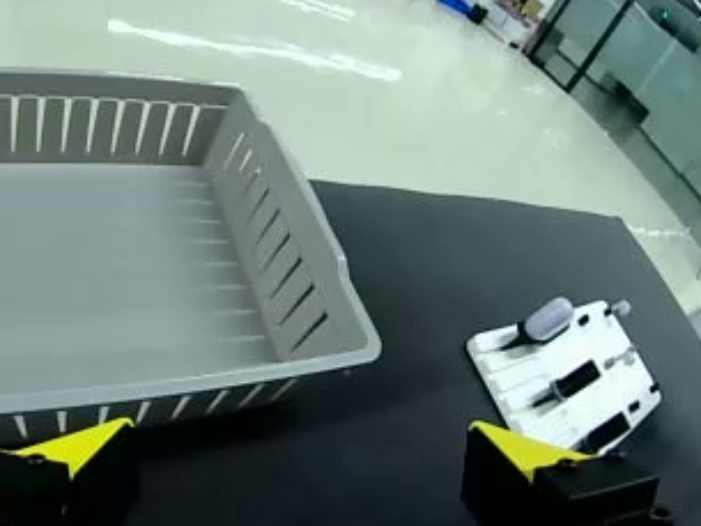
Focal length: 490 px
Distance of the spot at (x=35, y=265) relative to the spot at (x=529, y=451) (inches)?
11.5
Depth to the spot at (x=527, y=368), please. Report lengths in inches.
16.4
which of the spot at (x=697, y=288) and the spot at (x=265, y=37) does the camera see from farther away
spot at (x=697, y=288)
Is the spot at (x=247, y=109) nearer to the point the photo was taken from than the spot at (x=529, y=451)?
Nope.
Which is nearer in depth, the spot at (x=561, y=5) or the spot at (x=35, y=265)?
spot at (x=35, y=265)
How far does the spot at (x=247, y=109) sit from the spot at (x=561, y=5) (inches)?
256.9
